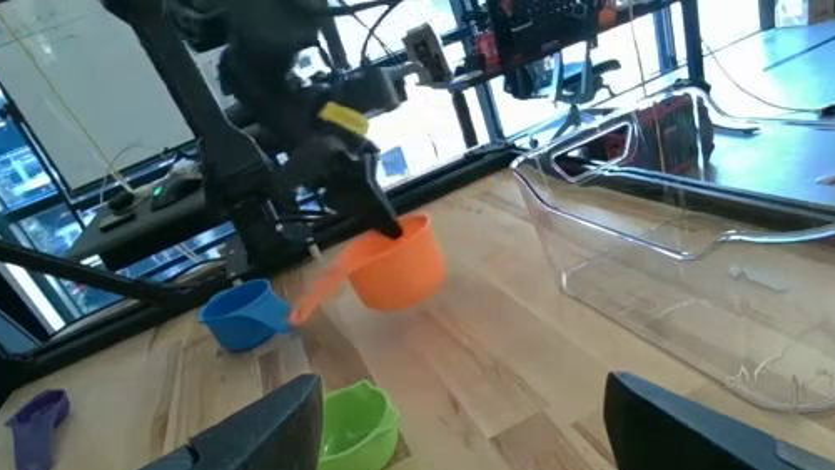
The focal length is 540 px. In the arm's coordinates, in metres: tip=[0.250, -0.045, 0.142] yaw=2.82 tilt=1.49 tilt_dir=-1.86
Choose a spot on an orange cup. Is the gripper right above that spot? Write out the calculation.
Orange cup: at (394, 273)
Where the gripper would land: below the picture
Offset right in the picture ≈ -0.062 m
Offset up in the picture ≈ 0.318 m
Picture right, in the arm's axes = (cos(yaw), sin(yaw)) = (cos(2.82), sin(2.82)) = (-0.949, 0.316)
Picture up, in the arm's axes = (-sin(yaw), cos(yaw)) = (-0.316, -0.949)
Move = offset right × picture right + offset up × picture up = -0.062 × (-0.949, 0.316) + 0.318 × (-0.316, -0.949) = (-0.042, -0.321) m
Target = tip + move = (0.250, -0.045) + (-0.042, -0.321) = (0.208, -0.366) m
Length of the move = √((-0.042)² + (-0.321)²) = 0.324 m
Lined up (within 0.02 m)? 0.324 ≥ 0.02, so no
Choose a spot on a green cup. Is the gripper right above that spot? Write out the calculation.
Green cup: at (361, 417)
Where the gripper would land: below the picture
Offset right in the picture ≈ -0.097 m
Offset up in the picture ≈ 0.202 m
Picture right, in the arm's axes = (cos(yaw), sin(yaw)) = (cos(2.82), sin(2.82)) = (-0.949, 0.316)
Picture up, in the arm's axes = (-sin(yaw), cos(yaw)) = (-0.316, -0.949)
Move = offset right × picture right + offset up × picture up = -0.097 × (-0.949, 0.316) + 0.202 × (-0.316, -0.949) = (0.028, -0.222) m
Target = tip + move = (0.250, -0.045) + (0.028, -0.222) = (0.278, -0.267) m
Length of the move = √(0.028² + (-0.222)²) = 0.224 m
Lined up (within 0.02 m)? 0.224 ≥ 0.02, so no
